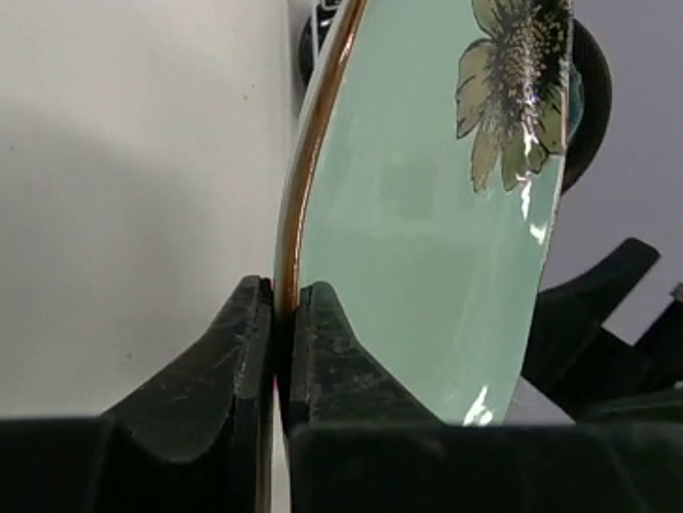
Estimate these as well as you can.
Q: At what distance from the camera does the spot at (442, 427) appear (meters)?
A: 0.034 meters
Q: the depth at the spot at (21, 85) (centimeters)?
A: 28.7 centimeters
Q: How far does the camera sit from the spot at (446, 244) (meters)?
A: 0.232 meters
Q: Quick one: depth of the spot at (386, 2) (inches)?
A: 6.6 inches
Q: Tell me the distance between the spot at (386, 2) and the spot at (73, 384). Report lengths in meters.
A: 0.207 meters
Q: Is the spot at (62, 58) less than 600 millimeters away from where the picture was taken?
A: yep
